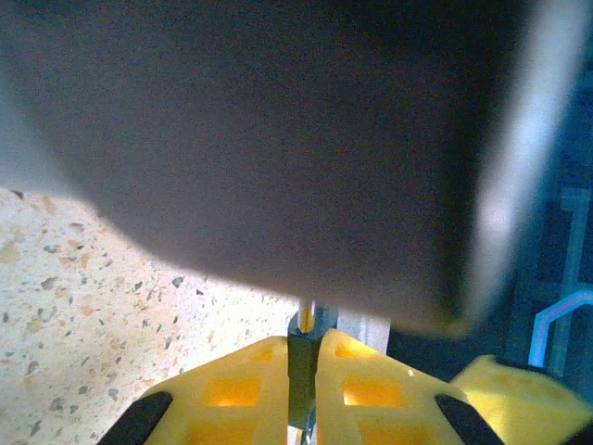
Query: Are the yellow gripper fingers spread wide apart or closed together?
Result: The yellow gripper fingers are closed together around a narrow dark object.
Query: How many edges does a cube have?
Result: A cube has 12 edges.
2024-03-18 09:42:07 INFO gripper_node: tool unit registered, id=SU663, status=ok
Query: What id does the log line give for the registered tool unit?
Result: The registered tool unit has the id SU663.
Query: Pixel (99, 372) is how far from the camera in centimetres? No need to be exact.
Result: 9
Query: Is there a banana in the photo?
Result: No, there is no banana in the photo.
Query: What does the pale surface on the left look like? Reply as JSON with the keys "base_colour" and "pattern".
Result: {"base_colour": "cream", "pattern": "speckled"}
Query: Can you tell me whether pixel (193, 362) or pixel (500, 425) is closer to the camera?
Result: pixel (193, 362)
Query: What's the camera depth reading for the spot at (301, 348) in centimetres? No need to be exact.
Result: 8
